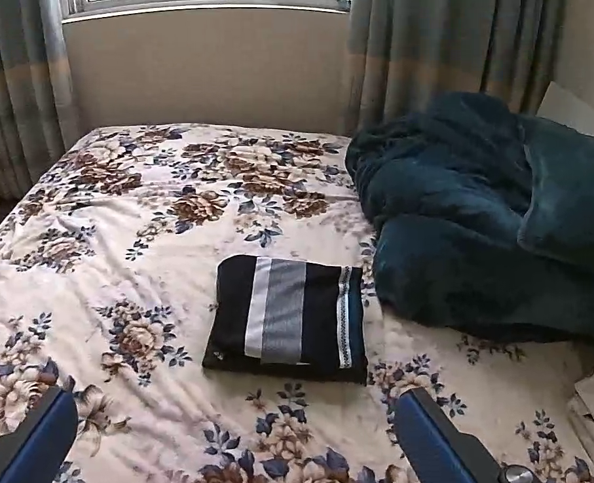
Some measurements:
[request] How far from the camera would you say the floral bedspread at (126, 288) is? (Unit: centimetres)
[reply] 89.6 cm
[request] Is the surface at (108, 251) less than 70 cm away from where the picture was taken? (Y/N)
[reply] N
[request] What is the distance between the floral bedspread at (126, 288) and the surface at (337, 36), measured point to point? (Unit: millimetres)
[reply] 1250 mm
